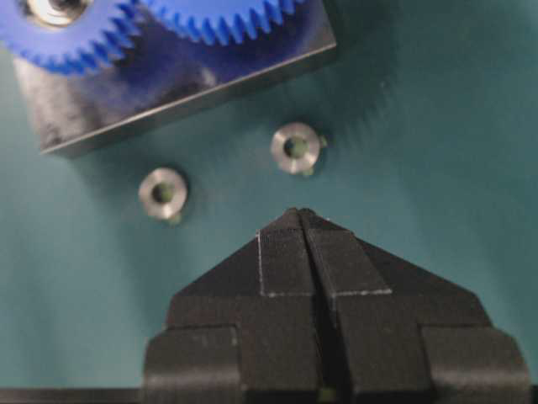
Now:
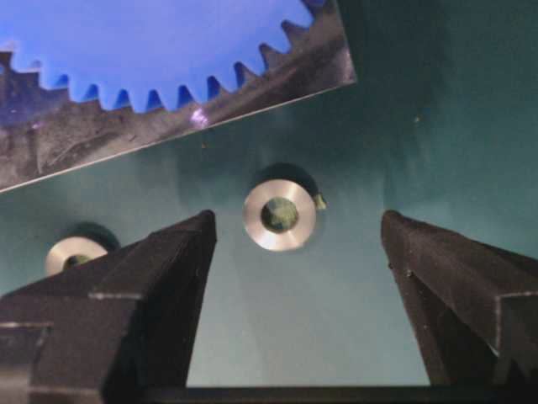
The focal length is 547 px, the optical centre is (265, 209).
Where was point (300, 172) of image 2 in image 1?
[309, 122]
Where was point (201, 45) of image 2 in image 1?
out of view
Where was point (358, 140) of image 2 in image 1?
[346, 100]
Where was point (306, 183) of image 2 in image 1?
[313, 129]
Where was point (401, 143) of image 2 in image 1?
[374, 100]
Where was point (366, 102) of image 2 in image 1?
[350, 75]
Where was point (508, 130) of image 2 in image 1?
[443, 88]
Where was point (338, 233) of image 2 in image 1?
[336, 163]
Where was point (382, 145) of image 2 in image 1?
[362, 102]
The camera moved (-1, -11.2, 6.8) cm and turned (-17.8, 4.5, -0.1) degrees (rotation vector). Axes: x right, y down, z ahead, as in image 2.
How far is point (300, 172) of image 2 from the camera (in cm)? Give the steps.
Match in image 1: (309, 122)
Lens distortion: small
With the camera's turn undone = (309, 122) rotated by (17.8, -4.5, 0.1) degrees = (268, -67)
Parallax in y = -67 − 172 = -239 px
Pixels from centre = -67 − 209 = -276 px
Depth = (focal length × move down − pixels from centre × move ahead) / parallax = (547 × (-11.2) − (-276) × 6.8) / (-239) = (-6126.4 − (-1876.8)) / (-239) = -4249.6 / (-239) = 17.8 cm
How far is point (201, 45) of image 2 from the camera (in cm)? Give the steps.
Match in image 1: out of view, so can't triangulate
Depth ≈ 10.8 cm
